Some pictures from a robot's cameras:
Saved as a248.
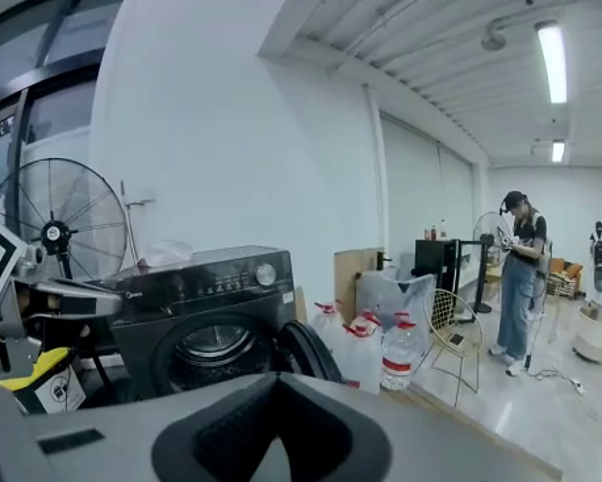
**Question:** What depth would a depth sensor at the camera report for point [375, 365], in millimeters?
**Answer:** 883 mm

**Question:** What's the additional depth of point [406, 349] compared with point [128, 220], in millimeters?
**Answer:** 165 mm

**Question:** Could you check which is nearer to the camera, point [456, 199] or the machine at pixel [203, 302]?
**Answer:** the machine at pixel [203, 302]

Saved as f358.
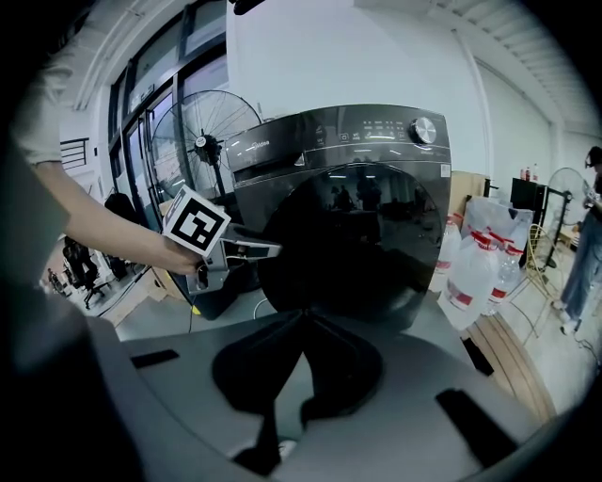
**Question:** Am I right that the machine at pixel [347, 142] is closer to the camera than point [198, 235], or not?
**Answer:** no

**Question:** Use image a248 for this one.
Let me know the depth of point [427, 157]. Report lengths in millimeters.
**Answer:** 2821 mm

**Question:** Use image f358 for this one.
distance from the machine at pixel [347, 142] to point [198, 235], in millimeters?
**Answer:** 329 mm

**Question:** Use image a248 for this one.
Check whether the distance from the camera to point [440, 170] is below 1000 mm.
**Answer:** no

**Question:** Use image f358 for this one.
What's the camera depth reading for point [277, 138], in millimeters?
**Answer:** 282 mm

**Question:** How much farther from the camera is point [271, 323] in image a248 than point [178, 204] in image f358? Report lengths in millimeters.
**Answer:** 482 mm

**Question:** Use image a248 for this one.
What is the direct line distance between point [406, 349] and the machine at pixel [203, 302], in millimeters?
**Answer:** 1291 mm

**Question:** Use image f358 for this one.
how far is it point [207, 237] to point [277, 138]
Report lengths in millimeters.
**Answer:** 266 mm

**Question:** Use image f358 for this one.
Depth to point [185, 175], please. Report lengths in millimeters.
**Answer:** 1385 mm

